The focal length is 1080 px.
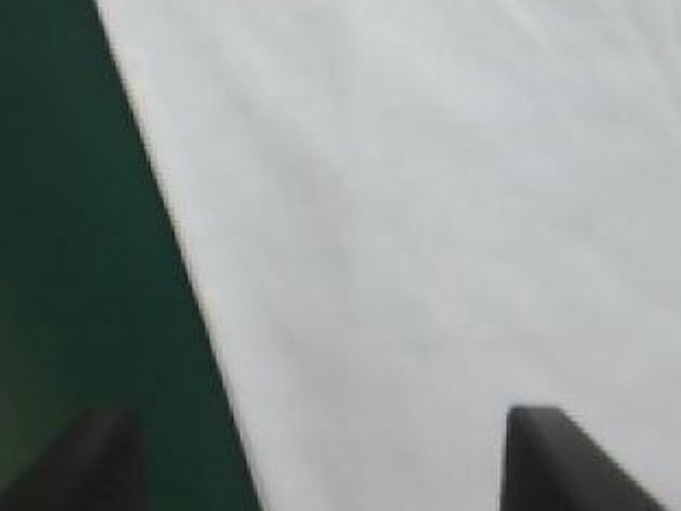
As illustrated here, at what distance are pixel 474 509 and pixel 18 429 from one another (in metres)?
0.111

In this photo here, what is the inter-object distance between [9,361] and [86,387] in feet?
0.065

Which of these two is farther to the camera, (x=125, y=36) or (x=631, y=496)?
(x=125, y=36)

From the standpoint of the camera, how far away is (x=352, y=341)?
0.260 meters

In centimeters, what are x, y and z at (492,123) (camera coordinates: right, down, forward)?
(3.6, -3.2, 25.7)

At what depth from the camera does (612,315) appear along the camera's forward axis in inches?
10.30

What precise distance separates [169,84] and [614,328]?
4.82 inches

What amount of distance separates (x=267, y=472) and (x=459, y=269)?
0.067 metres

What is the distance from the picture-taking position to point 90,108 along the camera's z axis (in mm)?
263

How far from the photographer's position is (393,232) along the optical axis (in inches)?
10.06

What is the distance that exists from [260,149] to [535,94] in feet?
0.221

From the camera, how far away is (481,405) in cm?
25.8

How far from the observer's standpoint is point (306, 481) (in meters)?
0.261

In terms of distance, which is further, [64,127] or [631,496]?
[64,127]

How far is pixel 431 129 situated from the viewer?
0.255 meters

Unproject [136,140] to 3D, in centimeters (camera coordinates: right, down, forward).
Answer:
(-5.0, -2.8, 26.3)

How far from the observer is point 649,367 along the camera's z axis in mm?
263

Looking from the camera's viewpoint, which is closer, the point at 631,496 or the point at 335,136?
the point at 631,496

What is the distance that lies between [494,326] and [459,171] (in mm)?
38

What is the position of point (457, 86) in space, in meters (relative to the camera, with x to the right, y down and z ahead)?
(0.028, -0.040, 0.256)

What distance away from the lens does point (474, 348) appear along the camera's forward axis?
10.16 inches
